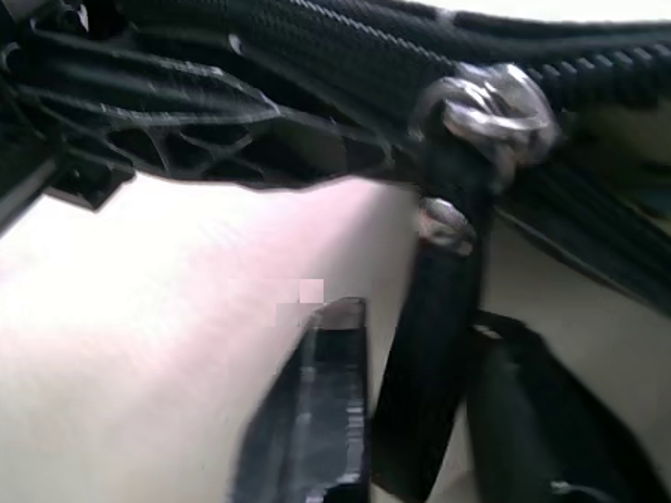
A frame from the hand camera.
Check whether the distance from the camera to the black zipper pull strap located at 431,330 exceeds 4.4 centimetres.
yes
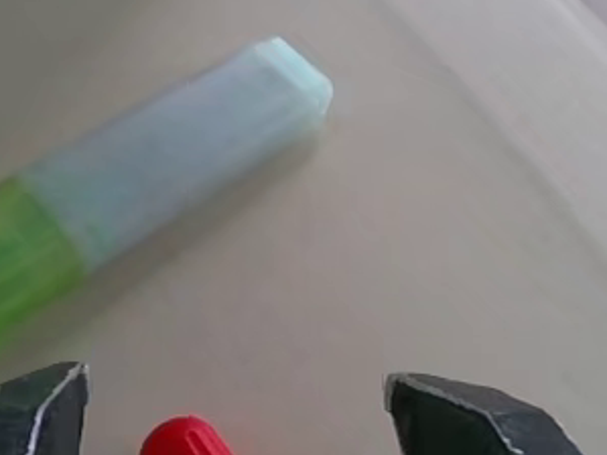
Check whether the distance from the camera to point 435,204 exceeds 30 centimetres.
no
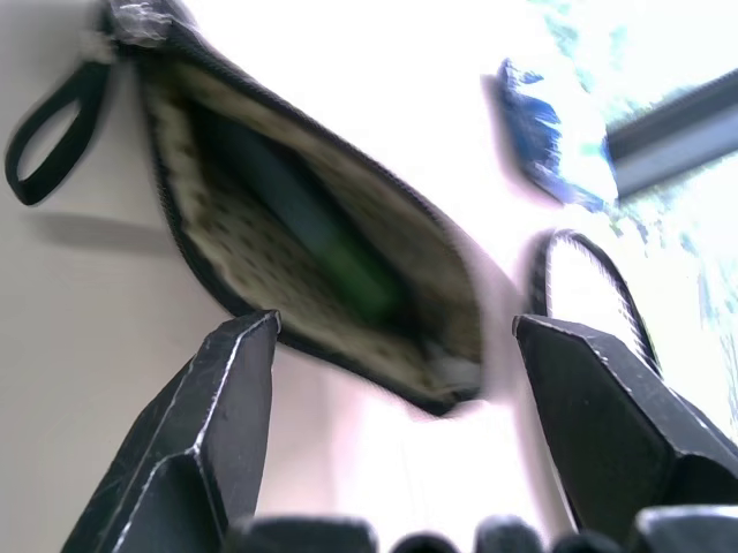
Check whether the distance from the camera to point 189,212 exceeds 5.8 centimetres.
yes
